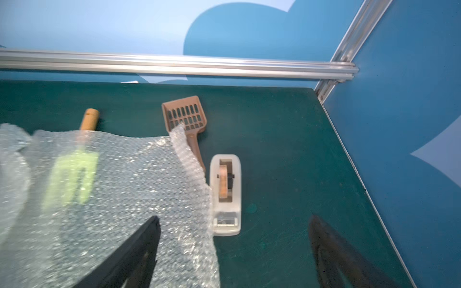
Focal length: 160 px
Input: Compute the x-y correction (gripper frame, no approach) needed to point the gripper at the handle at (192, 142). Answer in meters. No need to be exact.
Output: left: 0.08 m, down: 0.07 m
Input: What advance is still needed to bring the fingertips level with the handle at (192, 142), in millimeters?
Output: around 244 mm
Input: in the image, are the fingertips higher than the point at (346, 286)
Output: yes
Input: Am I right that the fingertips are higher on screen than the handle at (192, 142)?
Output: no
